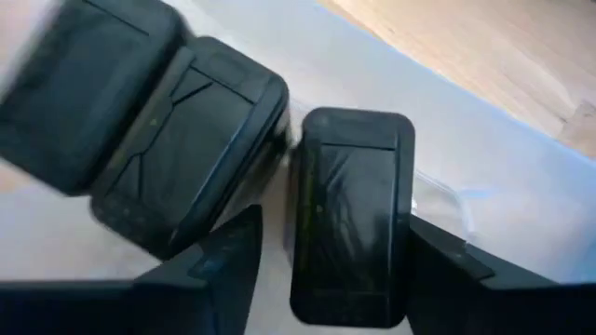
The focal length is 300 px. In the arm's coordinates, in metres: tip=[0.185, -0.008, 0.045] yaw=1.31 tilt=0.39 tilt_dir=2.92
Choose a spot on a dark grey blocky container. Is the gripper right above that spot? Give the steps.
Dark grey blocky container: pixel (352, 219)
Going straight down, the gripper lands at: (326, 218)
Gap right in the picture ≈ 0.005 m
Gap up in the picture ≈ 0.003 m
Picture right, in the arm's axes = (cos(yaw), sin(yaw)) = (cos(1.31), sin(1.31)) = (0.258, 0.966)
Picture up, in the arm's axes = (-sin(yaw), cos(yaw)) = (-0.966, 0.258)
Move = gap right × picture right + gap up × picture up = 0.005 × (0.258, 0.966) + 0.003 × (-0.966, 0.258) = (-0.002, 0.006) m
New position = tip + move = (0.185, -0.008) + (-0.002, 0.006) = (0.183, -0.002) m
Distance to move = √((-0.002)² + 0.006²) = 0.006 m
Lined up (within 0.02 m)? 0.006 < 0.02, so yes
